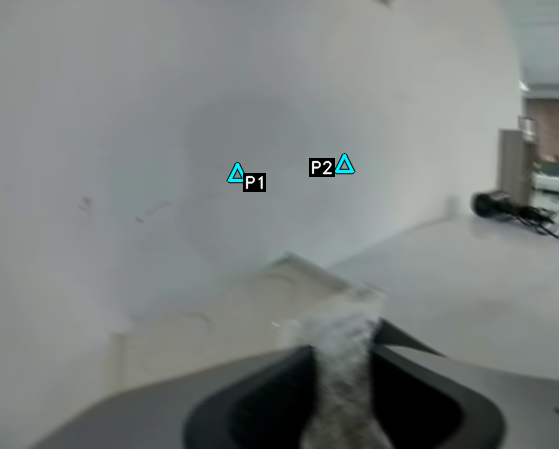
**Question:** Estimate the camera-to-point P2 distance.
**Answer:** 37.3 cm

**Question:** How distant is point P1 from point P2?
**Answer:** 18.5 cm

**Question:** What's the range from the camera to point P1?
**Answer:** 30.7 cm

